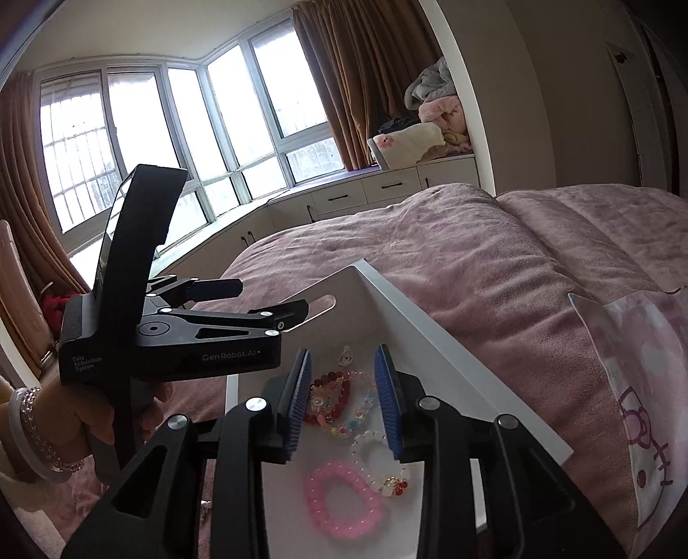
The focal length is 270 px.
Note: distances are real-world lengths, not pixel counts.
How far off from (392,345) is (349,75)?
2.00 metres

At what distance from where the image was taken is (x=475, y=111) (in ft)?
3.15

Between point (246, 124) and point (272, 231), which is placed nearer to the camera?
point (272, 231)

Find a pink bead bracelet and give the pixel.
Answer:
(344, 503)

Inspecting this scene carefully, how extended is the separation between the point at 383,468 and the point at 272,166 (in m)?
2.54

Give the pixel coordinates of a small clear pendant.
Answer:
(345, 356)

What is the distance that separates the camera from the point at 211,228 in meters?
1.61

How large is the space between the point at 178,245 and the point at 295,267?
4.840 ft

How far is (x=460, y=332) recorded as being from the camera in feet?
0.88

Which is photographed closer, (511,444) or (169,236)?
(511,444)

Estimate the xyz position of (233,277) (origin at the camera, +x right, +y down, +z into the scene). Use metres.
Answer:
(-0.309, -0.024, 0.694)

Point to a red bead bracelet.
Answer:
(329,383)

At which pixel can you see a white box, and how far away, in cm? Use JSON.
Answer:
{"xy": [430, 344], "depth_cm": 17.1}

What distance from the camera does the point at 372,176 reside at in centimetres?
152.8

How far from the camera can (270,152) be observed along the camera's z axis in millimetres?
2183

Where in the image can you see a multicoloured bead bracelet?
(357,413)

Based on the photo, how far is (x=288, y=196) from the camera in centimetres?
172.9

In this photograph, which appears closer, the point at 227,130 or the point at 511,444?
the point at 511,444

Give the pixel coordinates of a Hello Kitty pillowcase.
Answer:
(637, 387)

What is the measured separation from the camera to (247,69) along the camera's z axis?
1729 millimetres

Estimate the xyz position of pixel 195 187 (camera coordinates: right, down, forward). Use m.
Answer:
(-1.241, -0.826, 1.843)

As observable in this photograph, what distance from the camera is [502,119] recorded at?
88.9 cm

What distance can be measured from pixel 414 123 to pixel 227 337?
1710mm
